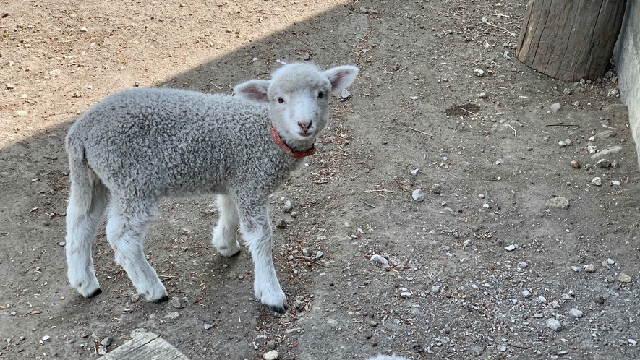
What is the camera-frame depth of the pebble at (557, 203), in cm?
522.7
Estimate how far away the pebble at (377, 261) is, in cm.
468.4
